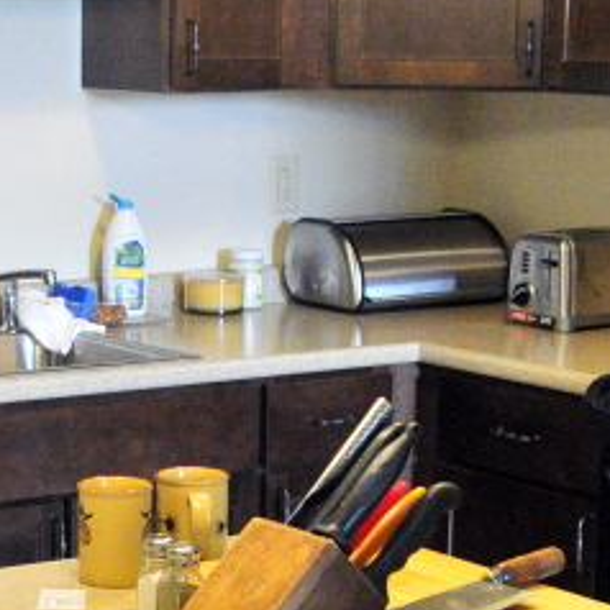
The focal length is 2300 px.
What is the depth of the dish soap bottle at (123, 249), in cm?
455.5
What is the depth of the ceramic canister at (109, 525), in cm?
247.3
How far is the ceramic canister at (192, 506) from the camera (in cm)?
233.8
